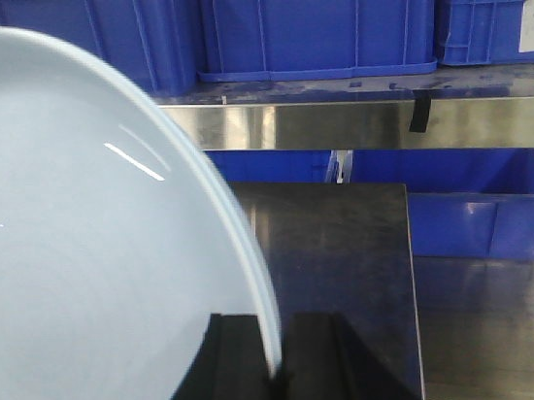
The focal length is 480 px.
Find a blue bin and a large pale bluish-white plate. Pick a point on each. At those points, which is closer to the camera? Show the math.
Blue bin: at (257, 39), depth ≈ 70.7 cm
Large pale bluish-white plate: at (109, 238), depth ≈ 14.2 cm
Compare the depths: 14.2 < 70.7
Closer: large pale bluish-white plate
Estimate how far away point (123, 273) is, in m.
0.14
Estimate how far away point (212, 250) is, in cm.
12.9
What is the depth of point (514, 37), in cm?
64.9
